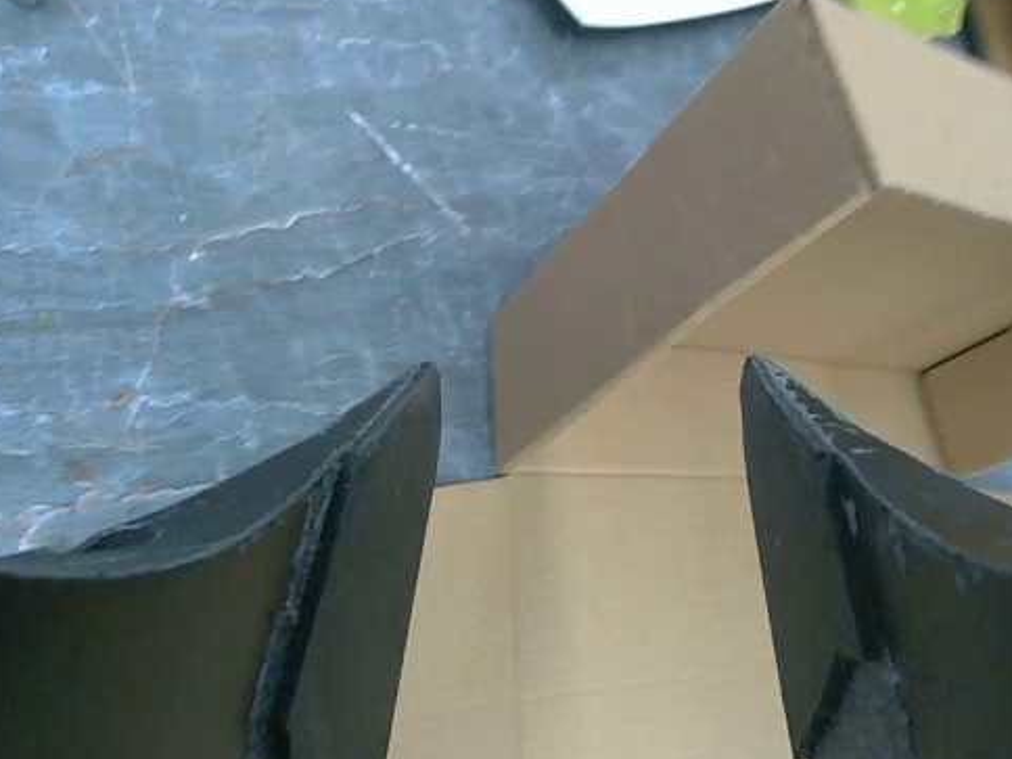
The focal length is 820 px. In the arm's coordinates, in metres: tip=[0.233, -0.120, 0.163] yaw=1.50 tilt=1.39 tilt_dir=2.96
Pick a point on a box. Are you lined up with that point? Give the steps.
Box: pixel (994, 272)
Going straight down, the gripper lands at: (349, 524)
Error right in the image ≈ 0.219 m
Error up in the image ≈ 0.105 m
Image right, in the arm's axes = (cos(yaw), sin(yaw)) = (cos(1.50), sin(1.50)) = (0.071, 0.997)
Image up, in the arm's axes = (-sin(yaw), cos(yaw)) = (-0.997, 0.071)
Move = error right * image right + error up * image up = 0.219 * (0.071, 0.997) + 0.105 * (-0.997, 0.071) = (-0.089, 0.226) m
Target = tip + move = (0.233, -0.120) + (-0.089, 0.226) = (0.144, 0.106) m
Distance to move = sqrt((-0.089)^2 + 0.226^2) = 0.243 m
Lined up (within 0.02 m)? 0.243 >= 0.02, so no
